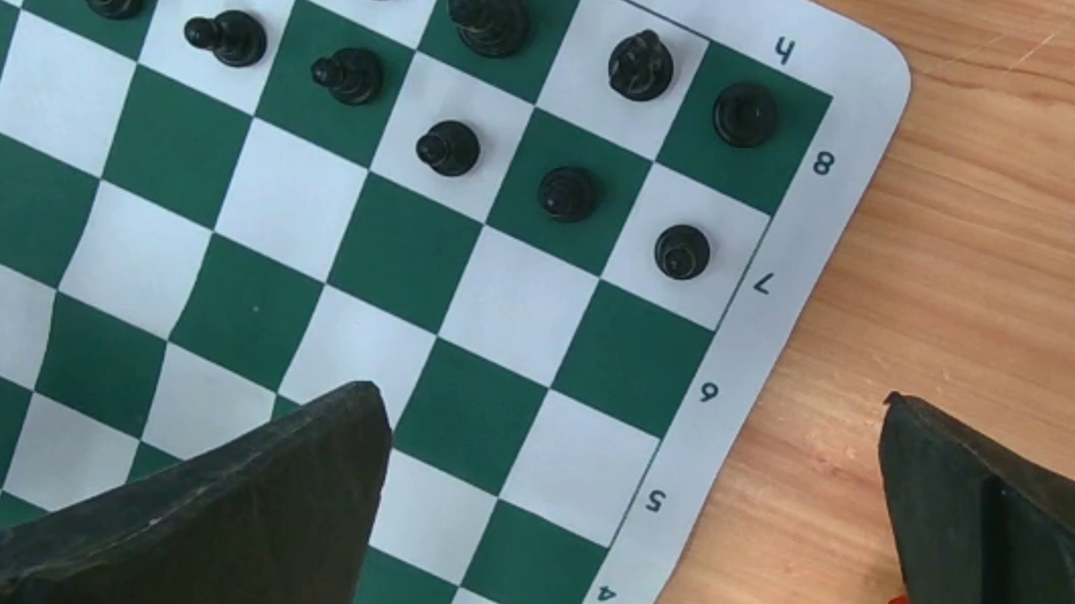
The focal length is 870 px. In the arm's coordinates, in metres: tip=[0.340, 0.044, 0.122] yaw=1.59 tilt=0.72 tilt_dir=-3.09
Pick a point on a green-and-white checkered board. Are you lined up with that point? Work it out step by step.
Green-and-white checkered board: pixel (145, 244)
Where the gripper would land if it went straight down: (662, 304)
Error right in the image ≈ -0.156 m
Error up in the image ≈ 0.019 m
Image right, in the arm's axes = (cos(yaw), sin(yaw)) = (cos(1.59), sin(1.59)) = (-0.019, 1.000)
Image up, in the arm's axes = (-sin(yaw), cos(yaw)) = (-1.000, -0.019)
Move = error right * image right + error up * image up = -0.156 * (-0.019, 1.000) + 0.019 * (-1.000, -0.019) = (-0.016, -0.156) m
Goal = tip + move = (0.340, 0.044) + (-0.016, -0.156) = (0.324, -0.112) m
Distance to move = sqrt((-0.016)^2 + (-0.156)^2) = 0.157 m
Lined up (within 0.02 m)? 0.157 >= 0.02, so no
